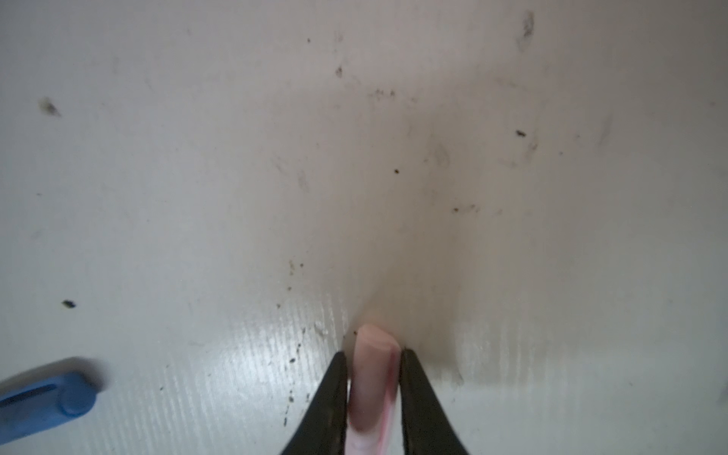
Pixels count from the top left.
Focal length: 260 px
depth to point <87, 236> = 4 in
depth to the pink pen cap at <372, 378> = 4 in
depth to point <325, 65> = 3 in
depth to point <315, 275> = 4 in
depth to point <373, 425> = 4 in
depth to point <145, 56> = 3 in
